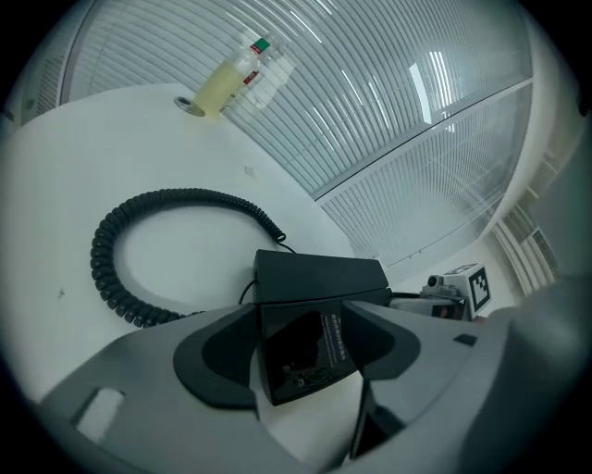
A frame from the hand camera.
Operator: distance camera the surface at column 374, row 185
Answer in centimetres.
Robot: Roughly 49.9 centimetres
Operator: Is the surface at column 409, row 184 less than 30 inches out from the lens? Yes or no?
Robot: Yes
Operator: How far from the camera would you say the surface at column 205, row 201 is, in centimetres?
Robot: Roughly 11.7 centimetres
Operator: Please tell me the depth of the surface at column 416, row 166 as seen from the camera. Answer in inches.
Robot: Roughly 16.9 inches
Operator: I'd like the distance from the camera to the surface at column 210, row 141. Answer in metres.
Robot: Roughly 0.169 metres
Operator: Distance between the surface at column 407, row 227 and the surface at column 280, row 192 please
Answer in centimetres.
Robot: Roughly 84.4 centimetres
